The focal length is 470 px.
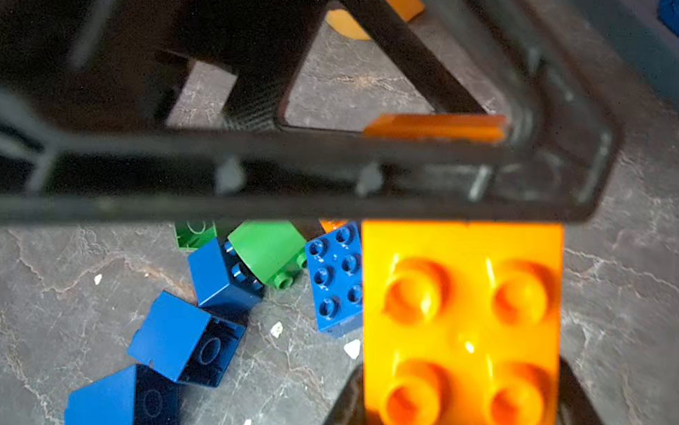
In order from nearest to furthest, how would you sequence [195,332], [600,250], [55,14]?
[55,14] < [600,250] < [195,332]

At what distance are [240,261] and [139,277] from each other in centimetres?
9.0

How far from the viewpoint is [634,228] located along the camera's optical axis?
0.22m

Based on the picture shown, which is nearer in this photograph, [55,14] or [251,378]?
[55,14]

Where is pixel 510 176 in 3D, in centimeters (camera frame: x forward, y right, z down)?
(5.9, 2.2, -0.4)

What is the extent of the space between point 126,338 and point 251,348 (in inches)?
3.44

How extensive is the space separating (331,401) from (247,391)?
5.0 cm

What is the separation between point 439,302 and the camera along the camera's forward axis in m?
0.06

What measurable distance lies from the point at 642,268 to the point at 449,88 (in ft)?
0.53

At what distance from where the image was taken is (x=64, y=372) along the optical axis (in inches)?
13.82

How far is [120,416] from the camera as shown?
0.28m

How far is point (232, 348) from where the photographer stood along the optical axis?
0.991 ft

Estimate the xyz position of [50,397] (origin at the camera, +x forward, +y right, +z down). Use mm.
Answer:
(348, -161, 95)

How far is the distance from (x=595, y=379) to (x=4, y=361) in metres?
0.36

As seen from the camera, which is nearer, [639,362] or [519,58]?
[519,58]

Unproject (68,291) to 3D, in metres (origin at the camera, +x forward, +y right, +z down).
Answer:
(0.377, -0.171, 0.043)

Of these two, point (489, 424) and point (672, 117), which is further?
point (672, 117)

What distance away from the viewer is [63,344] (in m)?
0.36

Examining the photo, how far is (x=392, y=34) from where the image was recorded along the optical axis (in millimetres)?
127

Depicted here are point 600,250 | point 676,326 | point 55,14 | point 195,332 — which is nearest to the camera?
point 55,14

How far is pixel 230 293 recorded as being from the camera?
288 mm

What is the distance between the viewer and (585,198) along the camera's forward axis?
2.34 inches
